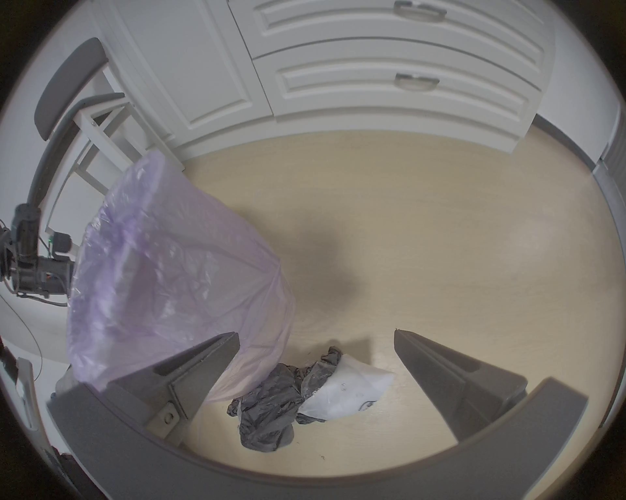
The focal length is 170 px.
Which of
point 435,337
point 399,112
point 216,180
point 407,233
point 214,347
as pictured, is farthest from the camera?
point 216,180

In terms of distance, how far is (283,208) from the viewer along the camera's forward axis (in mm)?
367

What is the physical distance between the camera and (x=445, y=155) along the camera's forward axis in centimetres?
34.4

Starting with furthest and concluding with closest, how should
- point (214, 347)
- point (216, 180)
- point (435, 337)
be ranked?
point (216, 180), point (435, 337), point (214, 347)

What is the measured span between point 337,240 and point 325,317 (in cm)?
13.7

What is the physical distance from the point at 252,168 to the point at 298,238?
304 mm

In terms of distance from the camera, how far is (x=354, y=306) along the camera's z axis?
0.255m

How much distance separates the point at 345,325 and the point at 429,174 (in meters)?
0.378

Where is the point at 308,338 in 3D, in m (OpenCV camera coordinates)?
(-0.007, 0.139, 0.249)

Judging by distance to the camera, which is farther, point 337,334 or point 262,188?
point 262,188

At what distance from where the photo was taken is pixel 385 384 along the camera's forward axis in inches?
5.43

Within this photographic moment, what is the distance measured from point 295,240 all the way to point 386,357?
256 mm

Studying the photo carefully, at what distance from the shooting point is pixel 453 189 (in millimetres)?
299

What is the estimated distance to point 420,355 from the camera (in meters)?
0.063

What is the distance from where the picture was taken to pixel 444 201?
0.962 ft

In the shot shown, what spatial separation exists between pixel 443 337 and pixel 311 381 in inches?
8.13

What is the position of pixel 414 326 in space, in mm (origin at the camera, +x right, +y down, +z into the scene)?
(155, 115, 221)

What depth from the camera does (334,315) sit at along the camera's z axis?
256 mm

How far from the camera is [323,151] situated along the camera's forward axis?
0.423 m

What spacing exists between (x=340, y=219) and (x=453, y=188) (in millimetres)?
274

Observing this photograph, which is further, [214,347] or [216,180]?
[216,180]

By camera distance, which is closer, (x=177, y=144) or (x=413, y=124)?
(x=413, y=124)

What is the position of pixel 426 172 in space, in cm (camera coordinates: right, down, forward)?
(26.8, -18.5, 33.2)
